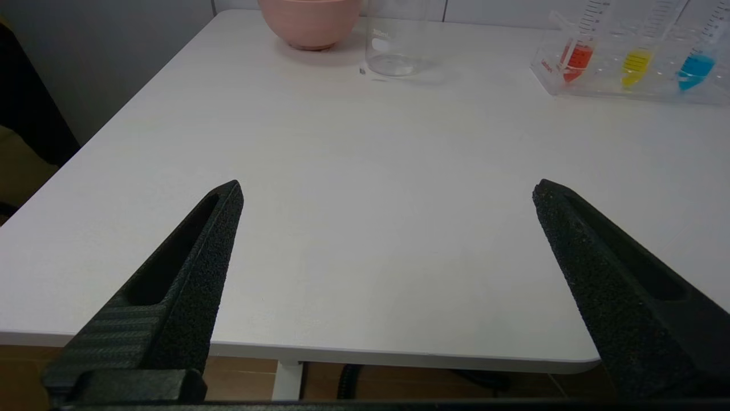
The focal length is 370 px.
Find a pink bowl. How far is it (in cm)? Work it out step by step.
Position in the image: (312, 23)
Opposite edges: (268, 25), (353, 25)
Size in pixels = 353 − 268 = 85 px
Real size ≈ 11.4 cm
Distance = focal length × real size ÷ size in pixels = 370 × 11.4 ÷ 85 = 49.6 cm
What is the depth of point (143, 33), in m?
0.69
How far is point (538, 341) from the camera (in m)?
0.23
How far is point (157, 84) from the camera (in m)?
0.43
